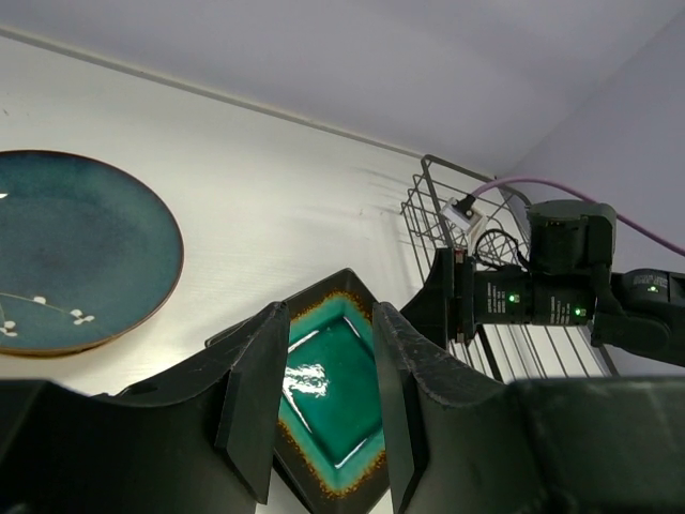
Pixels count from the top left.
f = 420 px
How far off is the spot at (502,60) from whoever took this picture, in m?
0.767 meters
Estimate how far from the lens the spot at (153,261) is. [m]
0.403 meters
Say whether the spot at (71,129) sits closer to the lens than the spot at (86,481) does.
No
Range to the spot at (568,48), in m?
0.772 meters
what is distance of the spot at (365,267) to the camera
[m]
0.606 meters
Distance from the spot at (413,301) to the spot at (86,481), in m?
0.391 meters
